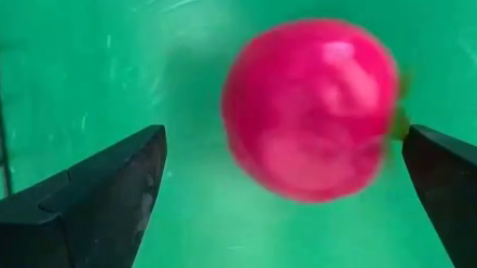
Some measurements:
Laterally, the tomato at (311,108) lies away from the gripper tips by 0.2 inches to the right.
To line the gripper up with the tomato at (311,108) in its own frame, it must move 0.3 inches up.
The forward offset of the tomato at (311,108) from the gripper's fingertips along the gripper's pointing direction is 0.4 inches.
